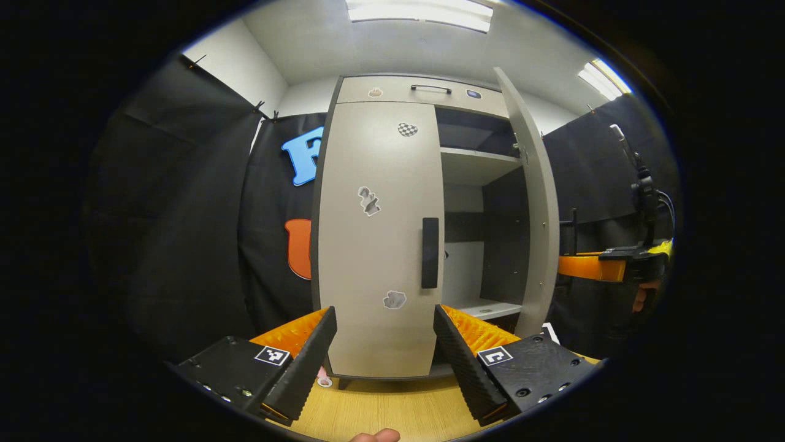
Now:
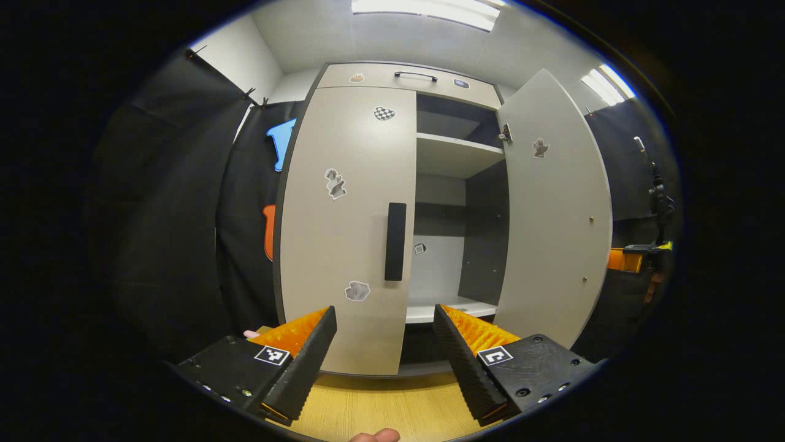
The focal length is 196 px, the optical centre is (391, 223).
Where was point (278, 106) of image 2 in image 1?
[290, 119]
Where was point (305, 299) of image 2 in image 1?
[343, 310]
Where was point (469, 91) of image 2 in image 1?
[482, 101]
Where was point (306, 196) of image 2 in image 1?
[341, 213]
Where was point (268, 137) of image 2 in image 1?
[284, 151]
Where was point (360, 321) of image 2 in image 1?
[396, 327]
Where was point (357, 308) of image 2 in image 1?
[394, 315]
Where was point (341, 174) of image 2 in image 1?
[373, 191]
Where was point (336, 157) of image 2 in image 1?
[366, 174]
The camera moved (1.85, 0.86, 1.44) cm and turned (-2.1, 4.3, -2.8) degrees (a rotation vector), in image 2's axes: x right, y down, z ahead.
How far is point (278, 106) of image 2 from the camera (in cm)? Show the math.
Same point in image 1: (290, 119)
Lens distortion: too large to triangulate
Depth by eye: about 49.5 cm
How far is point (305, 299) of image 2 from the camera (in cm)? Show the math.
Same point in image 1: (343, 310)
Lens distortion: too large to triangulate
Depth by eye: about 17.8 cm
